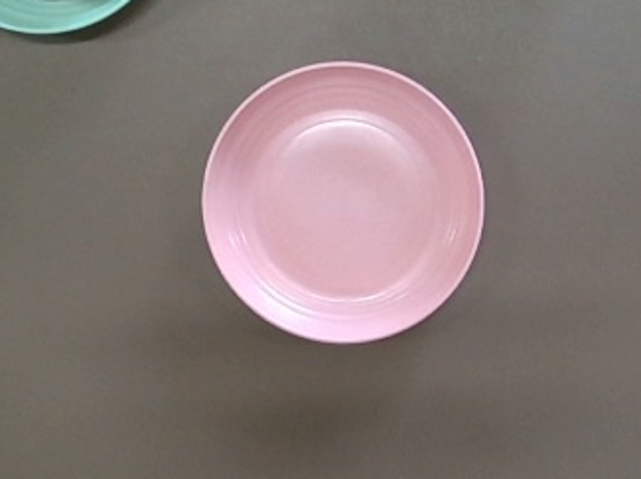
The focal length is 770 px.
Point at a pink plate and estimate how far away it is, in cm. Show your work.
Position in the image: (342, 202)
Opposite edges: (202, 203), (484, 203)
Size in the image = 484 - 202 = 282 px
Actual size: about 20.0 cm
Distance from the camera = focal length * actual size / size in the image = 770 * 20.0 / 282 = 54.6 cm
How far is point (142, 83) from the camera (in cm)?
55.8
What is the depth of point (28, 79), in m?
0.56
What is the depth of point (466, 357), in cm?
57.7
